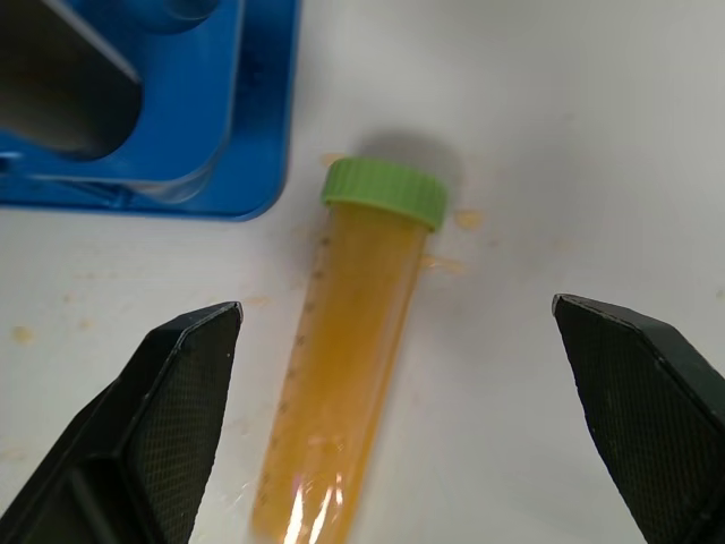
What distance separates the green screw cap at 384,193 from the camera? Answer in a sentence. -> In camera coordinates, the green screw cap at 384,193 has a depth of 124 millimeters.
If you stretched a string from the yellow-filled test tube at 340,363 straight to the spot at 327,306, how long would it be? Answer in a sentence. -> A straight line from the yellow-filled test tube at 340,363 to the spot at 327,306 would be 17 millimeters long.
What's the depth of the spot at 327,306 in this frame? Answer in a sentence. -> The spot at 327,306 appears at a camera distance of 134 millimeters.
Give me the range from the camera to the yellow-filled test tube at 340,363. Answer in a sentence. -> Measured from the camera, the yellow-filled test tube at 340,363 is 131 millimeters away.
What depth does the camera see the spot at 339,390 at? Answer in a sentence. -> The photo places the spot at 339,390 at a depth of 131 millimeters.
